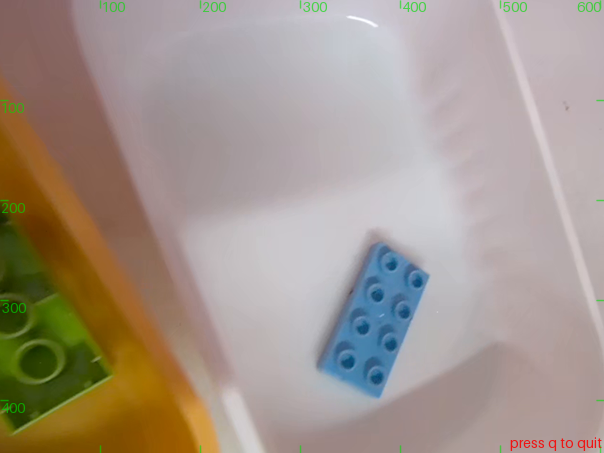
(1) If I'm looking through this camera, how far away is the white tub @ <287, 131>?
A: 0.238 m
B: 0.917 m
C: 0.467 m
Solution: A
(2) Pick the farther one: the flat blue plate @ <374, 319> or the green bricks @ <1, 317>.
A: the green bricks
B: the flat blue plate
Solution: B
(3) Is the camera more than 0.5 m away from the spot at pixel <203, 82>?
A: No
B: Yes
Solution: A
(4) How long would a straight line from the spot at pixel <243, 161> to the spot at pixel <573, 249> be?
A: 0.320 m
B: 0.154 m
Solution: B
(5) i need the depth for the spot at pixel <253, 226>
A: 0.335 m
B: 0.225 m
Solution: B
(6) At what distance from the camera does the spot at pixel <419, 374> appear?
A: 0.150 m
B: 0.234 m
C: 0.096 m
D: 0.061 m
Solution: B
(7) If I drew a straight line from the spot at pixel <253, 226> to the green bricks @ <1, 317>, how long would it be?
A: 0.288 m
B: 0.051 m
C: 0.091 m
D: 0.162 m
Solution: C
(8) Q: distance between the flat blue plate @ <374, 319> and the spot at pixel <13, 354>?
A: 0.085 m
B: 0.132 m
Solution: B
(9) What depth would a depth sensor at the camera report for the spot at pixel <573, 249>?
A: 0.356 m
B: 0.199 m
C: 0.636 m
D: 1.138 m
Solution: B
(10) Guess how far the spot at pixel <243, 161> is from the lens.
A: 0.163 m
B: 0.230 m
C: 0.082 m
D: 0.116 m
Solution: B
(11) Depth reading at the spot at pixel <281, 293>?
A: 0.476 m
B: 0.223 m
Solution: B
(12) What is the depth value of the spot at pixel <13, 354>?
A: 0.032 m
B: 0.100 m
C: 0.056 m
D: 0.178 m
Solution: D
